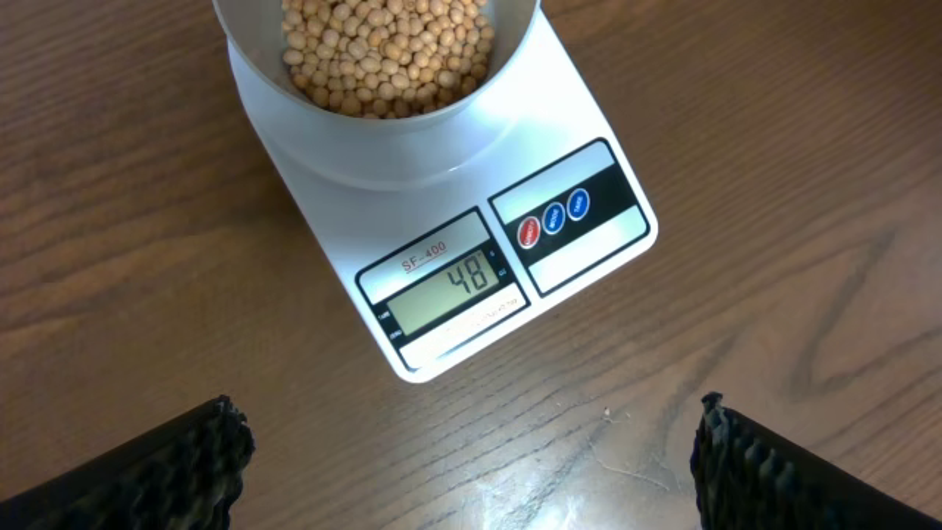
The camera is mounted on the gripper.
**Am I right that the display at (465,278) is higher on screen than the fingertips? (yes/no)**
Yes.

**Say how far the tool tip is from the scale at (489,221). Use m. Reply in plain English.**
The straight-line distance between the gripper tips and the scale at (489,221) is 0.147 metres.

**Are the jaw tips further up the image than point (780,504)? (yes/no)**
Yes.

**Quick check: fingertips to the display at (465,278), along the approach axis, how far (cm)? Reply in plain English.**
Along the tool axis, the display at (465,278) sits beyond the tool tip by 13.3 centimetres.

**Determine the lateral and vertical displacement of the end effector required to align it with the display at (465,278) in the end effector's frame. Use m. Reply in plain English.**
Aligning the claw with the display at (465,278) in the gripper's frame takes 0.004 metres left and 0.035 metres down.

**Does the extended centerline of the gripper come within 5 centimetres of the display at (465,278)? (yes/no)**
yes

